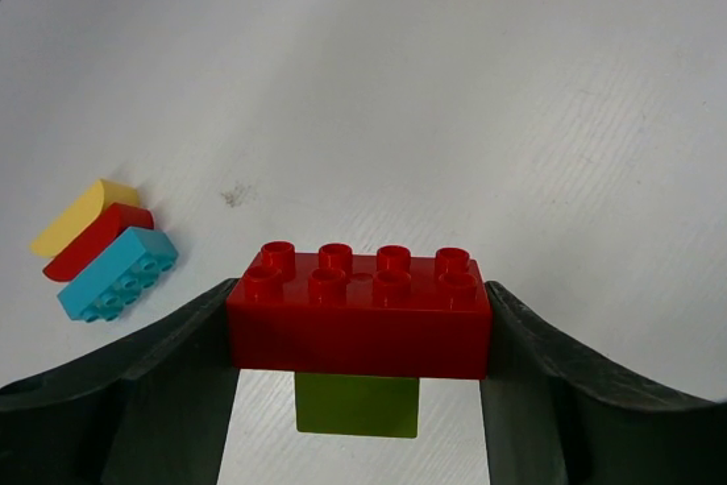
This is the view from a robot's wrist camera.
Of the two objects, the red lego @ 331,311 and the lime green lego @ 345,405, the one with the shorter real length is the lime green lego.
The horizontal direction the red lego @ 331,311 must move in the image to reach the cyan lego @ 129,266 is left.
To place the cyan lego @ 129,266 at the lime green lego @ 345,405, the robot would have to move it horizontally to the right in the image.
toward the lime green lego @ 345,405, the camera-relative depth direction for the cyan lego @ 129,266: closer
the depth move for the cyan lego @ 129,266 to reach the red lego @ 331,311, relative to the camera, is closer
